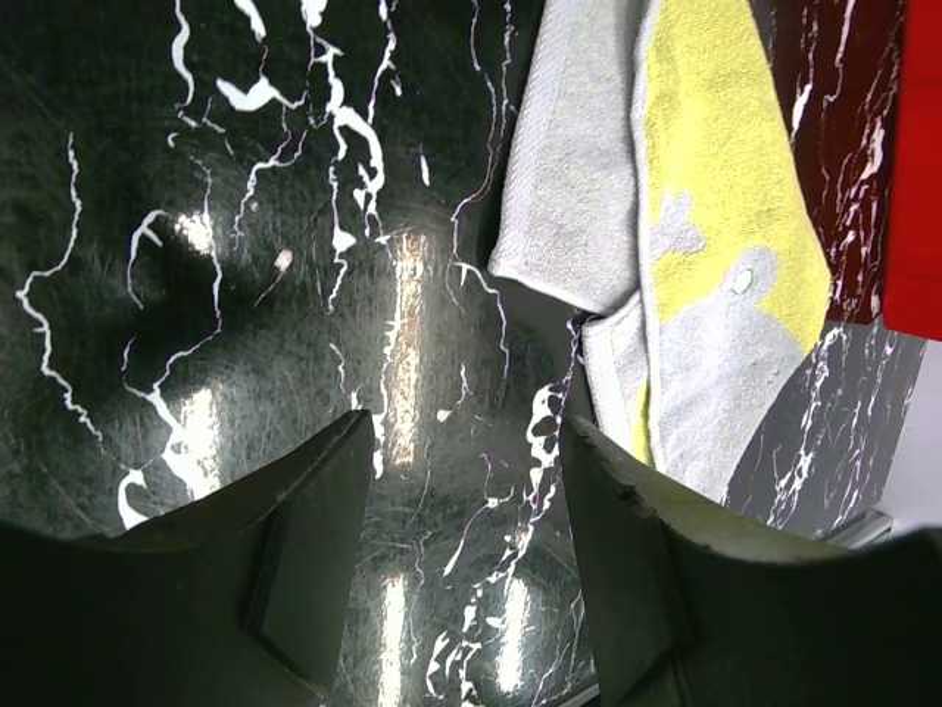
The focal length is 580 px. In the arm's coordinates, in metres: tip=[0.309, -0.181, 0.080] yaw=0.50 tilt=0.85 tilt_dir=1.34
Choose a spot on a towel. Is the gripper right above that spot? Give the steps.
Towel: at (721, 293)
Spot straight below the gripper: (345, 369)
Error right in the picture: about 0.209 m
Error up in the picture: about 0.013 m
Picture right, in the arm's axes = (cos(yaw), sin(yaw)) = (cos(0.50), sin(0.50)) = (0.878, 0.479)
Picture up, in the arm's axes = (-sin(yaw), cos(yaw)) = (-0.479, 0.878)
Move = error right * picture right + error up * picture up = 0.209 * (0.878, 0.479) + 0.013 * (-0.479, 0.878) = (0.177, 0.112) m
Target = tip + move = (0.309, -0.181) + (0.177, 0.112) = (0.486, -0.069) m
Distance to move = sqrt(0.177^2 + 0.112^2) = 0.209 m
Lined up (within 0.02 m)? 0.209 >= 0.02, so no
